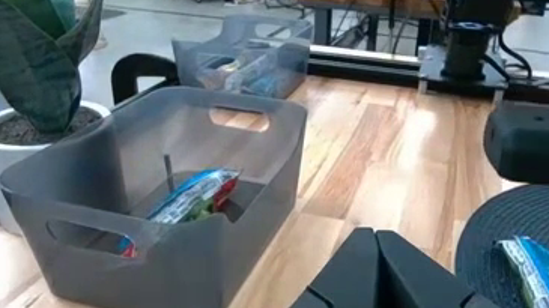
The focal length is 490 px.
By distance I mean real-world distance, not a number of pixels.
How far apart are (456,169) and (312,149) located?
15.5 centimetres

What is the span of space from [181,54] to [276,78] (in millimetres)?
126

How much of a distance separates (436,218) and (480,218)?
37 mm

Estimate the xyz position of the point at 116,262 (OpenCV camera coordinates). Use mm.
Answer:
(-90, 63, 293)

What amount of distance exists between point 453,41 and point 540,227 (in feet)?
1.236

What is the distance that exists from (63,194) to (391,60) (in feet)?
1.891

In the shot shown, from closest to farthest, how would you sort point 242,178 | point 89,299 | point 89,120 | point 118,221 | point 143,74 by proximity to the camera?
point 118,221 → point 89,299 → point 89,120 → point 242,178 → point 143,74

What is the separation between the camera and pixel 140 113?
42.3 cm

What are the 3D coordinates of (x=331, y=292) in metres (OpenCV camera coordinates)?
(0.009, 0.021, 0.072)

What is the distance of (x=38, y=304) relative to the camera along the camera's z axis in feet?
1.076

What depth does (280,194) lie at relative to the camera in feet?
1.243

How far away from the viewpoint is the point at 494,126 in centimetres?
26.7

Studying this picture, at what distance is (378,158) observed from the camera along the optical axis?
0.511 metres

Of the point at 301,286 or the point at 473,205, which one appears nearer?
the point at 301,286

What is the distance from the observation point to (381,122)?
600mm

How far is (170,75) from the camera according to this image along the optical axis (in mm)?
663

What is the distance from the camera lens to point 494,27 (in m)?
0.640

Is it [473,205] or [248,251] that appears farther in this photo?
[473,205]

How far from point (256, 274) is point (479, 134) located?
1.167ft

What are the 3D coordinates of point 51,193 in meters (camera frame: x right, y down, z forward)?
(-0.148, 0.027, 0.348)

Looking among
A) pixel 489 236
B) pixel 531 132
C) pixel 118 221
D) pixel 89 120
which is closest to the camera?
pixel 531 132

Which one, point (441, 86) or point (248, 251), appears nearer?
point (248, 251)

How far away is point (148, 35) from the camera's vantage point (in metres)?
4.070
